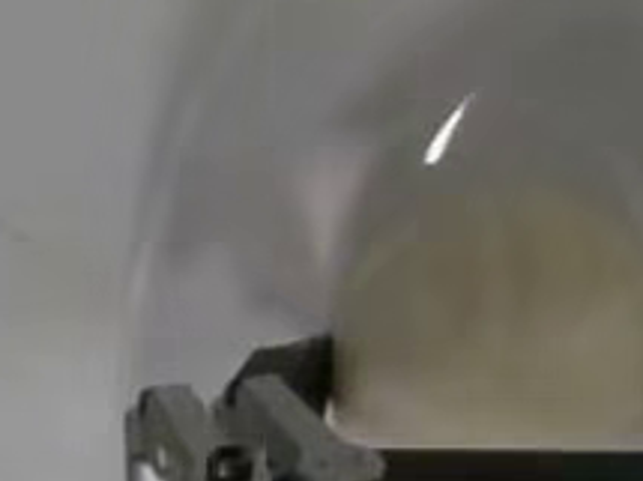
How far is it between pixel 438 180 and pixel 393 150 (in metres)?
0.014

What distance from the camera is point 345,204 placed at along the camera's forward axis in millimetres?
235

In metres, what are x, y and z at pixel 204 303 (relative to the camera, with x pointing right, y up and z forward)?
(-0.027, -0.014, 0.244)

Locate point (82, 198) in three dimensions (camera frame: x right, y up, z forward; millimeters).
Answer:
(-57, 11, 249)

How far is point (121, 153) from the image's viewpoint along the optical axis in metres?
0.246

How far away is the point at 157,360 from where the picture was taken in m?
0.249

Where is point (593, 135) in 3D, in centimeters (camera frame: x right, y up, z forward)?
(6.5, 2.5, 22.7)

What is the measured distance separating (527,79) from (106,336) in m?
0.121

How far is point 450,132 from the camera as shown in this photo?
0.231 m

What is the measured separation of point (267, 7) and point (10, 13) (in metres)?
0.064

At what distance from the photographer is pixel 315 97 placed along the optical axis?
0.752 feet

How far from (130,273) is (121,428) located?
1.53 inches

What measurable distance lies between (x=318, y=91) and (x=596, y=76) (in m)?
0.066

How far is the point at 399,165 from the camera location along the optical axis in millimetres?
232

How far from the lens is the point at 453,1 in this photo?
222mm

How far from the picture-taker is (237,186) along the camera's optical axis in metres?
0.237

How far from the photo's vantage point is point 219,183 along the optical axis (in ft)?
0.778

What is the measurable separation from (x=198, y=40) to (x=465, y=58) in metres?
0.064
